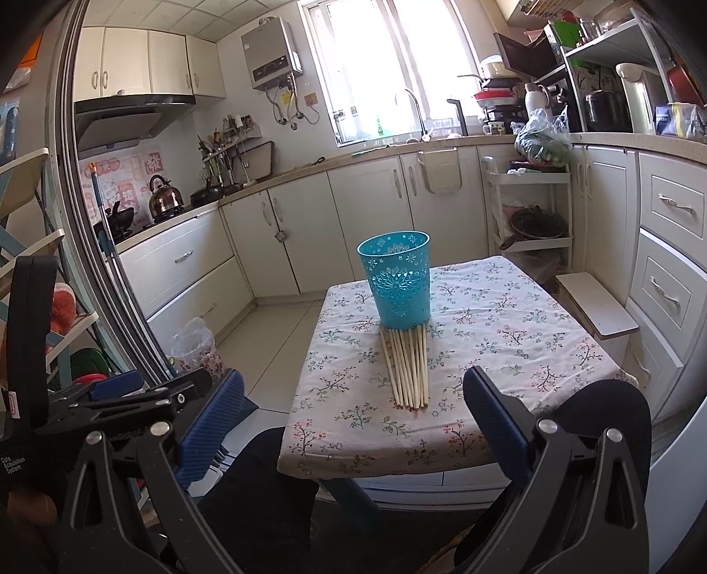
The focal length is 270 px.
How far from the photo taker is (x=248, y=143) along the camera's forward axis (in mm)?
1709

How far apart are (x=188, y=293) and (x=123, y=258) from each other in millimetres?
435

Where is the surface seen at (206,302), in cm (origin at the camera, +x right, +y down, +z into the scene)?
(-83.6, 3.8, 137.2)

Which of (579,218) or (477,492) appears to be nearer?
(477,492)

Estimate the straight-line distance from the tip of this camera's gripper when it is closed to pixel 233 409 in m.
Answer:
0.061

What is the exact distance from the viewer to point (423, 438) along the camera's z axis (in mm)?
290

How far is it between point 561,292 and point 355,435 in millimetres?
873

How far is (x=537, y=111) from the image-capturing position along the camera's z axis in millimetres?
734

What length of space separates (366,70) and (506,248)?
5.106 ft

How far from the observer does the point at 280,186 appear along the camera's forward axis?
4.454 ft

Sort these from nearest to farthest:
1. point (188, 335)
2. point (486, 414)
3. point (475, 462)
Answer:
point (486, 414) < point (475, 462) < point (188, 335)

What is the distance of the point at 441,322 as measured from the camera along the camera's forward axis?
0.500m

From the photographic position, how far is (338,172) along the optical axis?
1256 mm

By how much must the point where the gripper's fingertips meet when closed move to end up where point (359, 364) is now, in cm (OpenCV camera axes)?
(0.7, 8.1, 32.3)

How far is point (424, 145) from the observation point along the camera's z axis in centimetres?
108.3

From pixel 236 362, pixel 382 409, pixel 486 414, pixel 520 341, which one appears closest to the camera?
pixel 486 414

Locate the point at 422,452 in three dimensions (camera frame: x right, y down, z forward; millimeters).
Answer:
(81, 189, 281)

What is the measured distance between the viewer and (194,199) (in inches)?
59.50

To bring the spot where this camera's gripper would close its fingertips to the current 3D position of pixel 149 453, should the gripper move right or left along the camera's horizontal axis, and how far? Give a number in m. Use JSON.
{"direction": "left", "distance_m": 0.060}

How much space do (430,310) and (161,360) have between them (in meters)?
0.874

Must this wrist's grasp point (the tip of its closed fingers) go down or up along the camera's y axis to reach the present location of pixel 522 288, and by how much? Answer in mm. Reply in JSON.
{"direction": "up", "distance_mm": 53}

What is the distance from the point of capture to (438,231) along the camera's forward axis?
1283 millimetres

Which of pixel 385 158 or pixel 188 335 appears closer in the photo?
pixel 188 335

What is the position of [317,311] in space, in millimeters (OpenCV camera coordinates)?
(-214, 93, 1581)

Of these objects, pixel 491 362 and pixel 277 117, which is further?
pixel 277 117

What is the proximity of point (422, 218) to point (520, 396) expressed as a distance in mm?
1110

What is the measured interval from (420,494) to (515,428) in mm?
683
